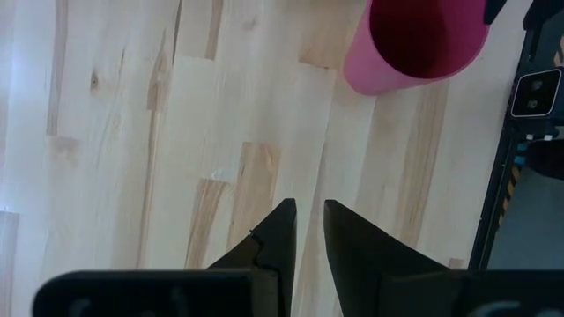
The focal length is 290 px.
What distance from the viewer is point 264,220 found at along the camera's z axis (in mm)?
85

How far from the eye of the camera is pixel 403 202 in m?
0.32

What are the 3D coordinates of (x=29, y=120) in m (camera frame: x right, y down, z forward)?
(-0.284, -0.045, 0.314)

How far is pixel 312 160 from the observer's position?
1.026ft

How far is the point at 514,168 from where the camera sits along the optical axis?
30.9 centimetres

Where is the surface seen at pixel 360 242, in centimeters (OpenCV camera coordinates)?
(1.9, 2.0, 7.0)

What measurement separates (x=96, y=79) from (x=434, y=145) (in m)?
0.38

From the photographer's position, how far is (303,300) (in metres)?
0.33

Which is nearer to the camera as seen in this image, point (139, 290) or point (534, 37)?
point (139, 290)

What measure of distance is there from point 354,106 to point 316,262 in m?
0.18

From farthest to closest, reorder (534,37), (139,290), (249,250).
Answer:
(534,37)
(249,250)
(139,290)

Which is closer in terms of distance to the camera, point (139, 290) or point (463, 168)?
point (139, 290)

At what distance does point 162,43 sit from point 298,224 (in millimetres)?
245

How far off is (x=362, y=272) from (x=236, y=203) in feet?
0.86

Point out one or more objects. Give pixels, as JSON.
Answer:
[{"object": "magenta cup", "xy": [414, 44]}]

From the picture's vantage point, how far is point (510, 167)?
1.014ft

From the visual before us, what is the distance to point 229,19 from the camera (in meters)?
0.30

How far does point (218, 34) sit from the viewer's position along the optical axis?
0.990ft
